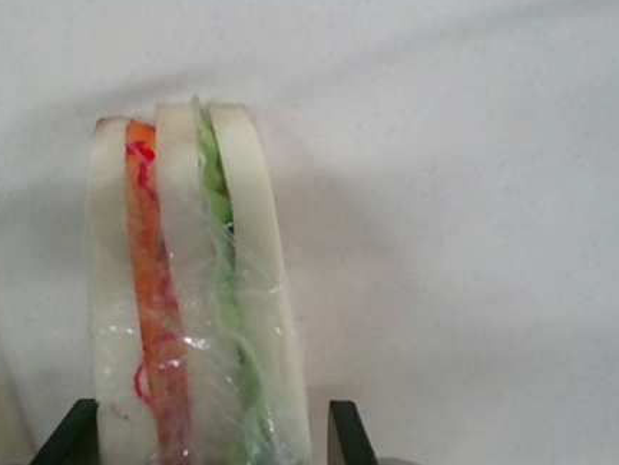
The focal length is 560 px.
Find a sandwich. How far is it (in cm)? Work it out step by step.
Location: (192, 350)
Endpoints: (92, 349), (295, 336)
Apparent size = √((295 - 92)² + (349 - 336)²) = 203 px
Physical size ≈ 4.7 cm
Depth = focal length · physical size / apparent size = 560 · 4.7 / 203 = 13.0 cm
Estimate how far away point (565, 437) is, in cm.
19.2
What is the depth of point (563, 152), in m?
0.165
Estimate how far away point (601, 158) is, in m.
0.164
